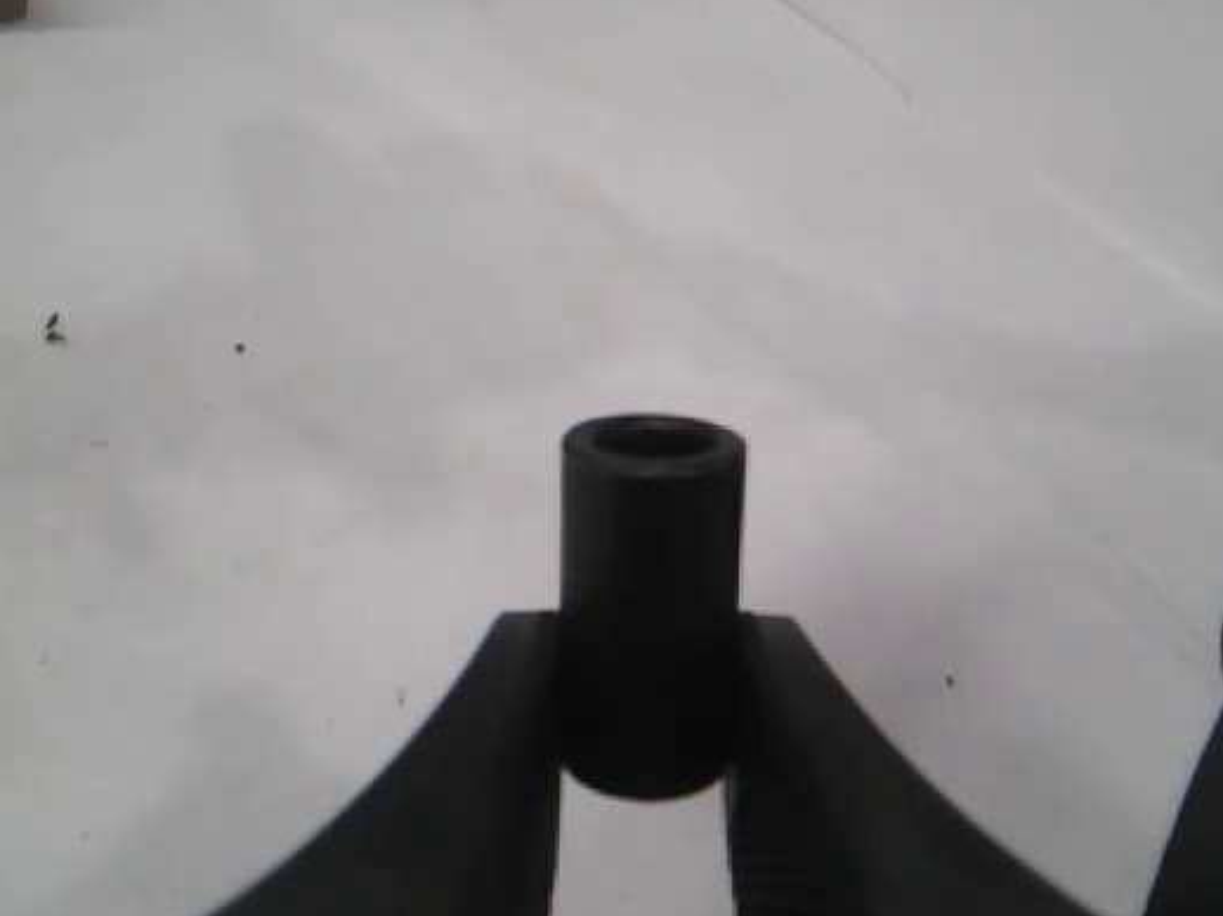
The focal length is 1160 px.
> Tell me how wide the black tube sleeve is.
approx. 1.7 centimetres
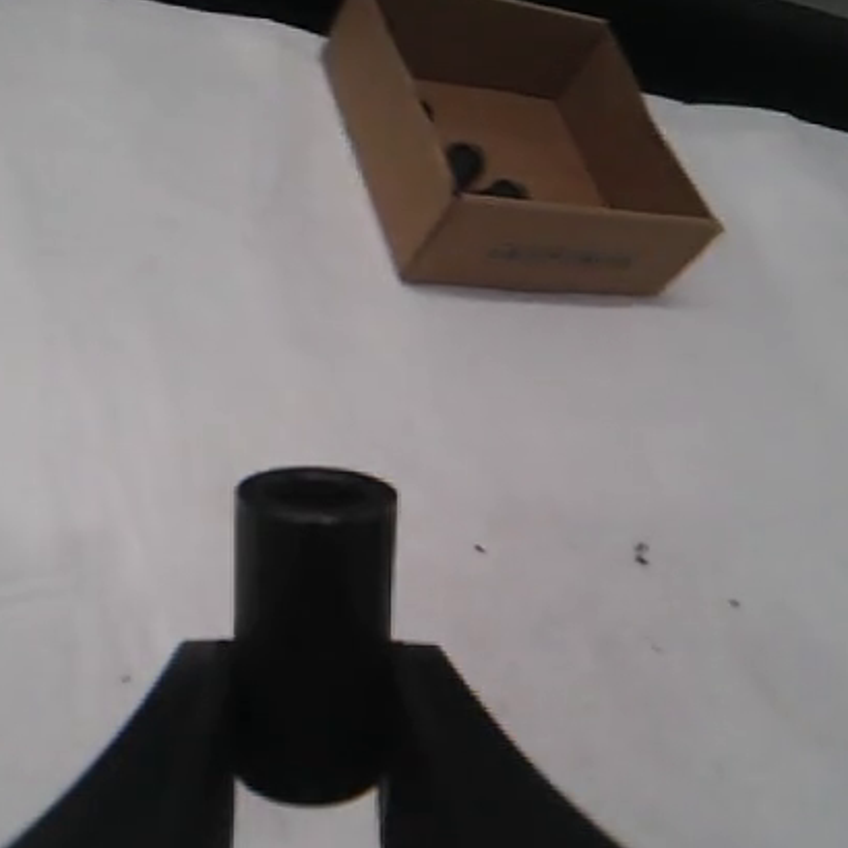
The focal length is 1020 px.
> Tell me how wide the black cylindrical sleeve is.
approx. 1.7 centimetres
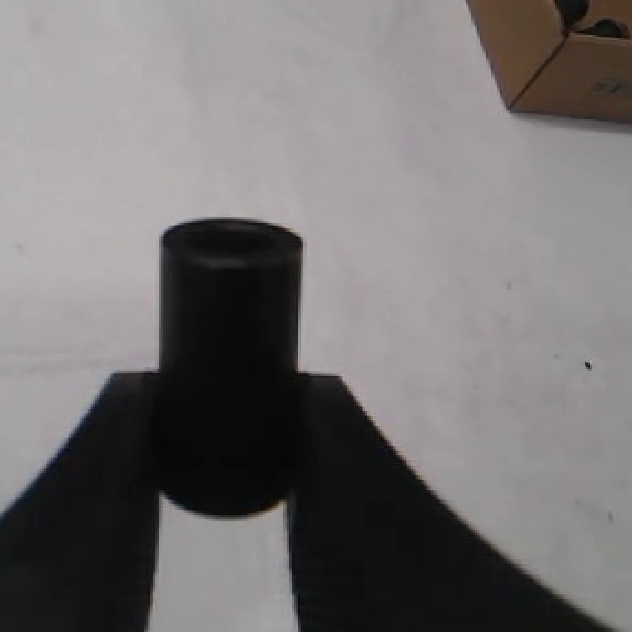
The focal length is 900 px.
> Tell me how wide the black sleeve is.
approx. 1.7 centimetres
